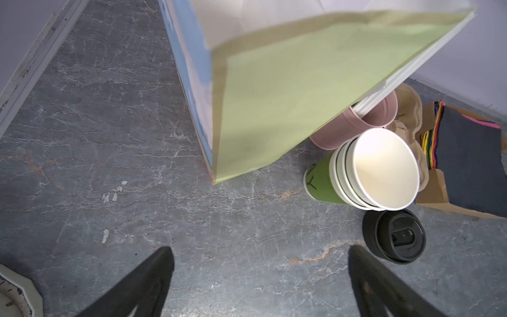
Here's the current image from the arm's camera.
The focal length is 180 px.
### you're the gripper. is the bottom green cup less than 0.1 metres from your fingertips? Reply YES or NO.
NO

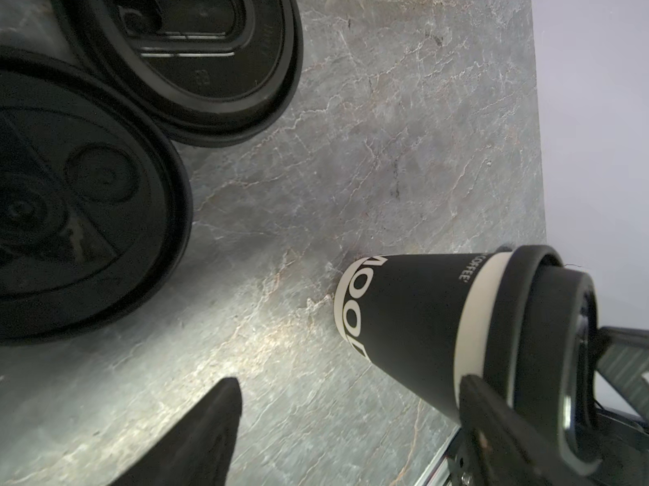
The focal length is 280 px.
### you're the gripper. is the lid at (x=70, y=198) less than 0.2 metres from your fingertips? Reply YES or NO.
YES

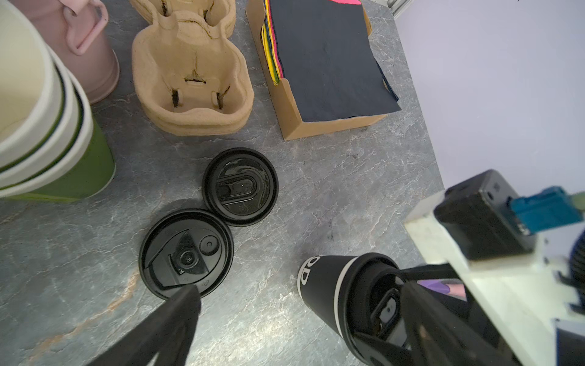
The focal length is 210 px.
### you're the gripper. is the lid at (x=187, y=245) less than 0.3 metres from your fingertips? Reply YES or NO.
YES

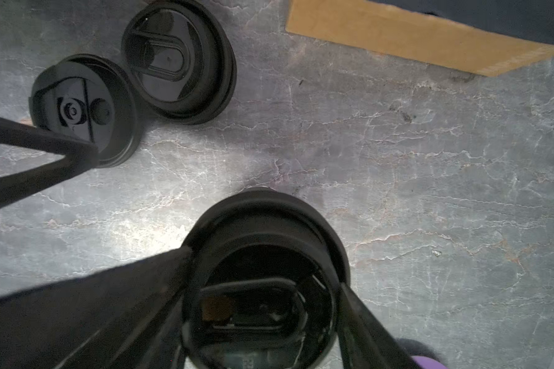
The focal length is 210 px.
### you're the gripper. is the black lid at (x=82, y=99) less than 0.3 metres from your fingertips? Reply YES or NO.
YES

